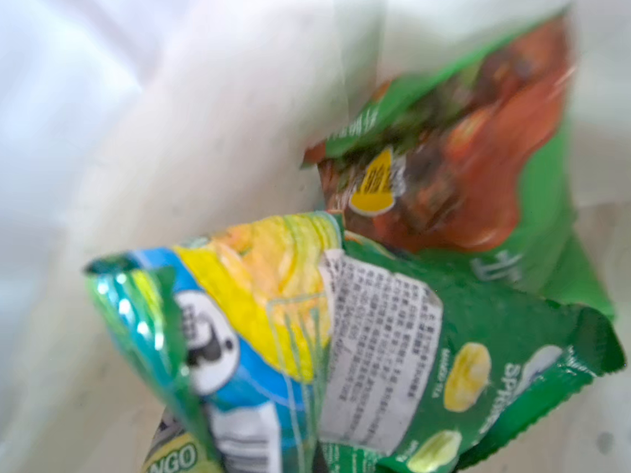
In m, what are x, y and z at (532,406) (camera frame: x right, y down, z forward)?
(0.055, 0.040, 0.105)

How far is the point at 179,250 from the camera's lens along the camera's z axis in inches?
2.36

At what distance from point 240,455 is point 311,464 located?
14mm

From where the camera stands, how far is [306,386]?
0.067 meters

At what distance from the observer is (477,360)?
0.302 ft

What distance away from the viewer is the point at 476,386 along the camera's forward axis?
0.305 feet

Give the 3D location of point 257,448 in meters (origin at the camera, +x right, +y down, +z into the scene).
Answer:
(-0.010, 0.031, 0.061)

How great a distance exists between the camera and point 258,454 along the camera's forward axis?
0.202ft

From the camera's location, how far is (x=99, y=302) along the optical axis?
54 mm

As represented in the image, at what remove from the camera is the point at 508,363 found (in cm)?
9.6

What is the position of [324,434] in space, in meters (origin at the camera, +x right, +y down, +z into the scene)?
(0.001, 0.040, 0.086)

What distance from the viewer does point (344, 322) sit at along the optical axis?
8.0 centimetres

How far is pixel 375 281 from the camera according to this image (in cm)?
8.4
